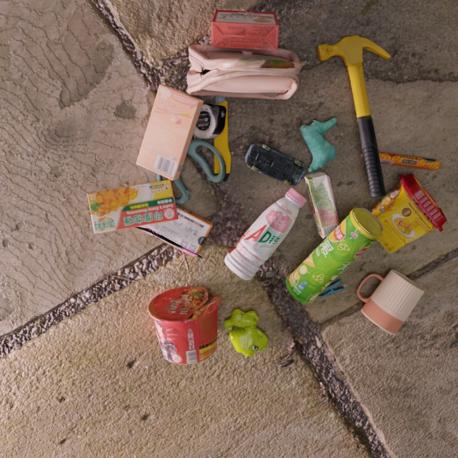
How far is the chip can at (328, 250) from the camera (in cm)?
111.1
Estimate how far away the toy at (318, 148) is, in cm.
111.3
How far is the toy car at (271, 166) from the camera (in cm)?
111.7
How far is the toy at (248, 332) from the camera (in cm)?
120.0
